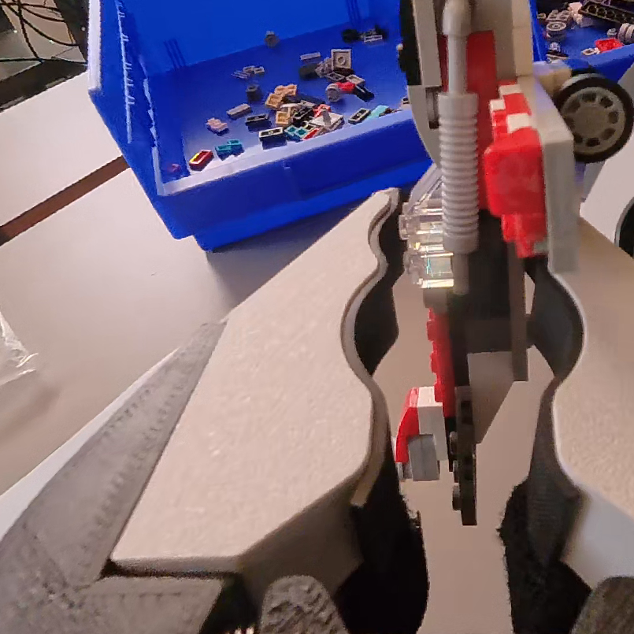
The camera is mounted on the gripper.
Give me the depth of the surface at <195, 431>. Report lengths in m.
0.084
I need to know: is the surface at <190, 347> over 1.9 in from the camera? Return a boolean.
True
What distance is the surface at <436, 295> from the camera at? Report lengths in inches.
4.5
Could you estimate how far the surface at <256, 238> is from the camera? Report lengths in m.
0.369
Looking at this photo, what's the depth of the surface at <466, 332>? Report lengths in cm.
11.8
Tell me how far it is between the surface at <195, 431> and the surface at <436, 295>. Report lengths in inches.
2.0
